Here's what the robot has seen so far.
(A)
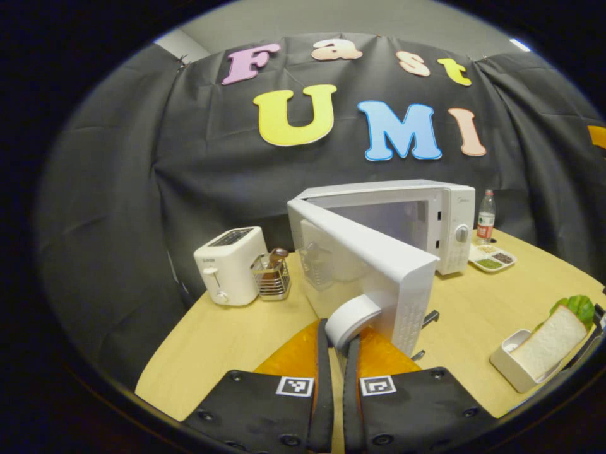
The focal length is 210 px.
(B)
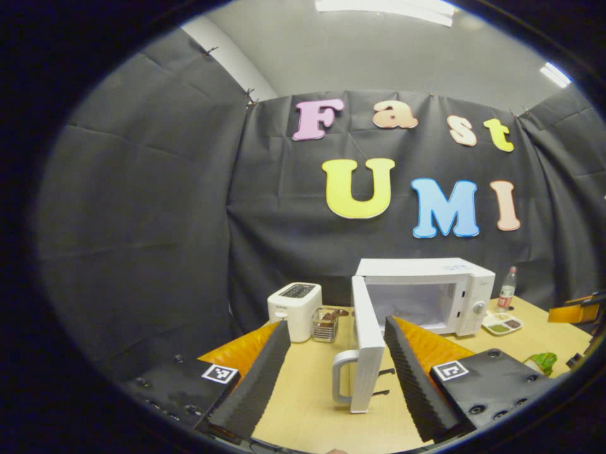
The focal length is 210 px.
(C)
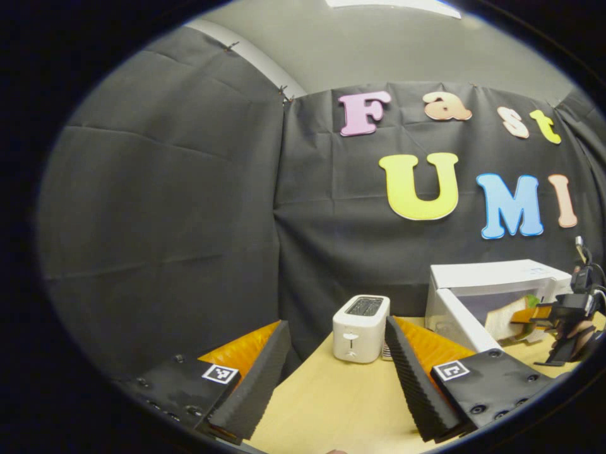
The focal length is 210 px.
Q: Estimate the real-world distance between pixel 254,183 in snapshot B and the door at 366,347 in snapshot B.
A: 102.6 cm
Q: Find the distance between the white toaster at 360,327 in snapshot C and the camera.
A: 44.4 cm
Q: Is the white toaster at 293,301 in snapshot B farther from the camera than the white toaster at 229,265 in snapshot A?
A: yes
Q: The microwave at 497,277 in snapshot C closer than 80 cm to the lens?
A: yes
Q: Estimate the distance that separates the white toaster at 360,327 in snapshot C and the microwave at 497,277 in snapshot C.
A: 42.1 cm
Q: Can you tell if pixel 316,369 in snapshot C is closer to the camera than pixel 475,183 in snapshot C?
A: yes
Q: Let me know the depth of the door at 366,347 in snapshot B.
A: 16.7 cm
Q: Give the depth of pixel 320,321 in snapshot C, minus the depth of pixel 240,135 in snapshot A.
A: 17.5 cm
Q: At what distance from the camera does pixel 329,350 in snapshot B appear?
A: 53.4 cm
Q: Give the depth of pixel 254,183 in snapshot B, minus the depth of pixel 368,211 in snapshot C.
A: 23.5 cm
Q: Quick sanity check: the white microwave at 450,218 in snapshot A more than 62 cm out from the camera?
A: no
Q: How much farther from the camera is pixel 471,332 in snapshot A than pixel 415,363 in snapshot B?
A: 16.8 cm
